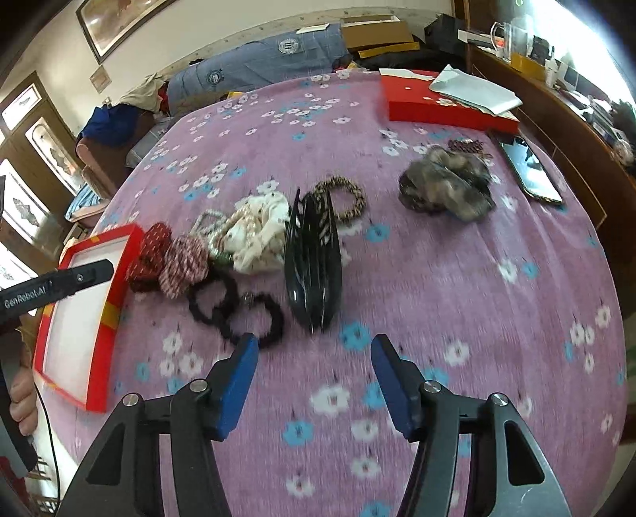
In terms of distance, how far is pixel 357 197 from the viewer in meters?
0.24

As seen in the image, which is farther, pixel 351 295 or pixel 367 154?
pixel 367 154

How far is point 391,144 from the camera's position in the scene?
0.920 feet

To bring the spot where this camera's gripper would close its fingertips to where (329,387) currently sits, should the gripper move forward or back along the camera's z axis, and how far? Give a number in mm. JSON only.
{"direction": "forward", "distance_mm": 33}

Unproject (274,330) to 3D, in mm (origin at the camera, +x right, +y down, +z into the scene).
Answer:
(-32, 45, 188)

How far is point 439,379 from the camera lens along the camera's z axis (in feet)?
0.48

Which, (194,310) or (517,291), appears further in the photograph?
(194,310)

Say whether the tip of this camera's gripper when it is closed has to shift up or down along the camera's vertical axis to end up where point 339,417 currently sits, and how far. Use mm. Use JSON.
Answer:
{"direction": "down", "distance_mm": 64}

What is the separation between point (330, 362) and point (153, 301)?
0.21m

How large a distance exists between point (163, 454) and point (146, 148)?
1858mm

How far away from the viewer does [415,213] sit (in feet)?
0.72

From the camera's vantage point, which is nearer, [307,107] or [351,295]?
[351,295]

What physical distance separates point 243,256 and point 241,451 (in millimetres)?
164

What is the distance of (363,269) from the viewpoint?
203 mm

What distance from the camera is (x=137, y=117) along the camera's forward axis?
1.21 m

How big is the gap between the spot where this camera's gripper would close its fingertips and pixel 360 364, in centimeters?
5.7

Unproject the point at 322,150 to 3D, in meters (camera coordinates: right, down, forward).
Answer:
(0.010, -0.168, 0.300)

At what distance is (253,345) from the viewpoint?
10.7cm

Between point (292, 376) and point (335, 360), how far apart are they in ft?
0.11

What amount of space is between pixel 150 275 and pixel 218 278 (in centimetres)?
7.4

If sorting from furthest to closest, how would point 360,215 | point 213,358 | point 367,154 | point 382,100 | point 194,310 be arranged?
point 382,100
point 367,154
point 360,215
point 194,310
point 213,358

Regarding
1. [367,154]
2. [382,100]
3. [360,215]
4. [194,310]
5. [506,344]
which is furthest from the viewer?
[382,100]

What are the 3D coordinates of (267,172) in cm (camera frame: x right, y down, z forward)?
(-6.1, -13.4, 29.8)

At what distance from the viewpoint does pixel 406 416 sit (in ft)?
0.20

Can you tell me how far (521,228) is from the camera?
18.6 centimetres

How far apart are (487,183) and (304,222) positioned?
171mm

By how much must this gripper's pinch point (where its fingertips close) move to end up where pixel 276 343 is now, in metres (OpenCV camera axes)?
(-0.031, 0.018, 0.057)
